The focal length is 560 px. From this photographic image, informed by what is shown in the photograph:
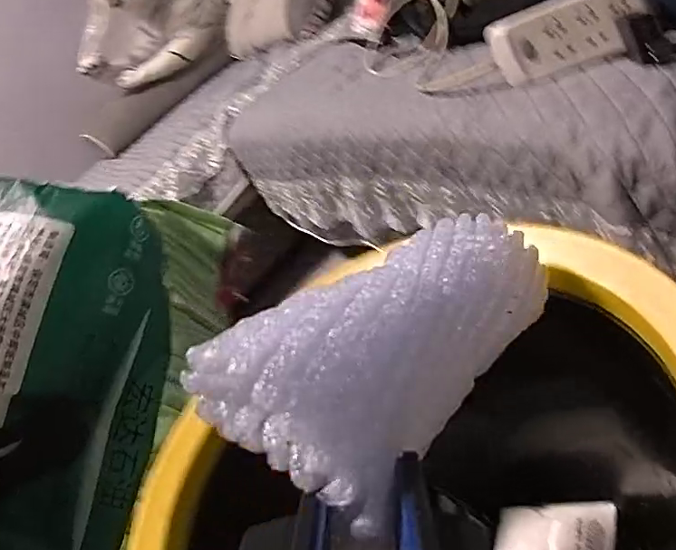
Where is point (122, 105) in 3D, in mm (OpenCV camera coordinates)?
(-753, -610, 1800)

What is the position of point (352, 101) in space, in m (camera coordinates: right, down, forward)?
(0.020, -0.270, 0.840)

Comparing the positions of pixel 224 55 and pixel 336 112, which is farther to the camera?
pixel 224 55

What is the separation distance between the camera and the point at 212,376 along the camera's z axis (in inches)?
4.28

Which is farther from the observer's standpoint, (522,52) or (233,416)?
(522,52)

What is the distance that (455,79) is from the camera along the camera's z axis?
27.13 inches

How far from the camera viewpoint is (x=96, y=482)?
0.504ft

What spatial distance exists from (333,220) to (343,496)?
955 millimetres

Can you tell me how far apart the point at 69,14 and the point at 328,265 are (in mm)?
1483

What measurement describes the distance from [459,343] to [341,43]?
1185 millimetres

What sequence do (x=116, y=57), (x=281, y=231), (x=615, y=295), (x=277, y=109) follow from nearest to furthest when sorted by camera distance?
(x=615, y=295) → (x=277, y=109) → (x=281, y=231) → (x=116, y=57)

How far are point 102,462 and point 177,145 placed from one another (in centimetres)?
123.8

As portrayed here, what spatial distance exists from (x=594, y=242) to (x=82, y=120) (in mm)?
2132

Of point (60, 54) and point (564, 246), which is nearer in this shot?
point (564, 246)

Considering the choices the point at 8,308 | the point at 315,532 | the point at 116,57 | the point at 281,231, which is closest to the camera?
the point at 315,532

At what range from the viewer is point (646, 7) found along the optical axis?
508 millimetres

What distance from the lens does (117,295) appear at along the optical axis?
16.2 centimetres

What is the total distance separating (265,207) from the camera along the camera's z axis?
130.9 cm

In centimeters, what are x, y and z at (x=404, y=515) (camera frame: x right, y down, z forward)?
(1.2, 4.3, 9.3)

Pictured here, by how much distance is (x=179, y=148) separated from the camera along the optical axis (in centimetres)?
127.3

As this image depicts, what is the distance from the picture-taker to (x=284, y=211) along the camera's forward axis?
1.181 metres

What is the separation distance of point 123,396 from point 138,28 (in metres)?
1.956

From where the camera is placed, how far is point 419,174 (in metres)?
0.732
